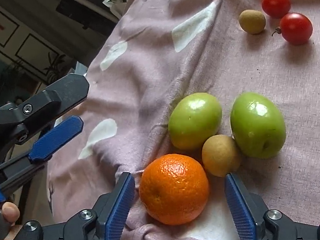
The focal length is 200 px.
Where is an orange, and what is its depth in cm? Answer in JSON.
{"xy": [174, 189], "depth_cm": 10.7}
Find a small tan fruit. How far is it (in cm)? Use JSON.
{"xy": [221, 155], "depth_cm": 11.9}
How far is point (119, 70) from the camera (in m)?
0.29
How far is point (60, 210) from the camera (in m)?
0.23
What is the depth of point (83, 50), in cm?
180.9
